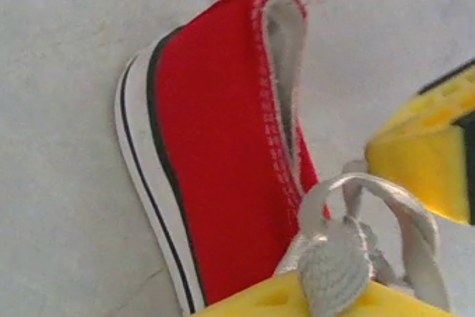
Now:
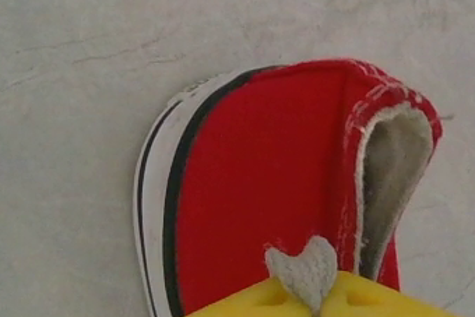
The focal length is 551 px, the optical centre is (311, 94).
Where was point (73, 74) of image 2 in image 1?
[51, 53]
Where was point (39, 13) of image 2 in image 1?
[21, 14]
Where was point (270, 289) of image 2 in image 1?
on the gripper
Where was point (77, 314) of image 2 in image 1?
[86, 215]
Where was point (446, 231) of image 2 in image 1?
[334, 158]
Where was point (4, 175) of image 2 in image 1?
[19, 120]
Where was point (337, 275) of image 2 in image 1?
on the gripper
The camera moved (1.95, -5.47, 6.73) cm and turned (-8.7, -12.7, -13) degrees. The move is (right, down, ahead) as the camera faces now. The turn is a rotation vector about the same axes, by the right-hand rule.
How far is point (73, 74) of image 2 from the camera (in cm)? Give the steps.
Match in image 1: (51, 53)
Lens distortion: small
With the camera's turn undone = (51, 53) rotated by (8.7, 12.7, 13) degrees = (206, -68)
Disparity in y = -68 − 74 = -142 px
Pixels from centre = -68 − 94 = -162 px
Depth = (focal length × move down − pixels from centre × move ahead) / disparity = (551 × (-5.47) − (-162) × 6.73) / (-142) = (-3013.97 − (-1090.26)) / (-142) = -1923.71 / (-142) = 13.5 cm
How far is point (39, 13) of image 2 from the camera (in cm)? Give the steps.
Match in image 1: (21, 14)
Lens distortion: small
With the camera's turn undone = (21, 14) rotated by (8.7, 12.7, 13) degrees = (186, -111)
Disparity in x = 186 − 39 = 147 px
Pixels from centre = 186 − 311 = -125 px
Depth = (focal length × move right − pixels from centre × move ahead) / disparity = (551 × 1.95 − (-125) × 6.73) / 147 = (1074.45 − (-841.25)) / 147 = 1915.7 / 147 = 13.0 cm
